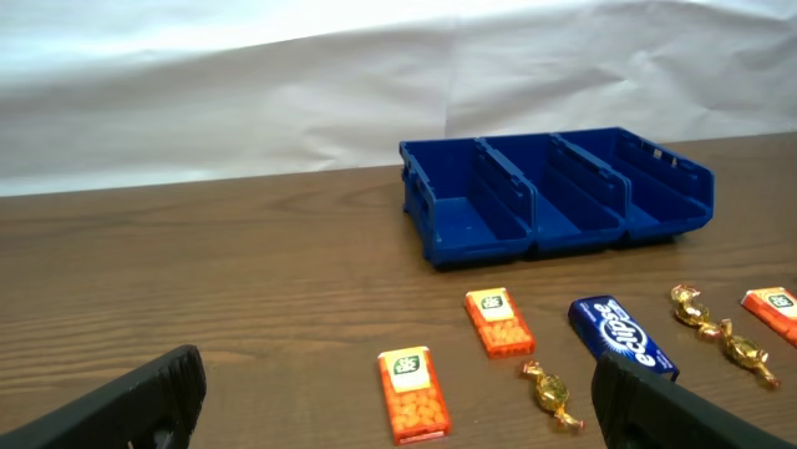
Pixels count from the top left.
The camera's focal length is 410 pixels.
**Question:** gripper pushed 30 centimetres where it points... still short of the orange box seen at (414,394)? (yes/no)
**Answer:** No.

**Question:** Does the gold candy seen at (552,393) lie on the left-hand or right-hand side of the gripper?
**Answer:** Right.

**Question:** How much more forward travel do the fingers need to be level with the gold candy seen at (552,393)? A rough figure will do.
**Answer:** 13 centimetres.

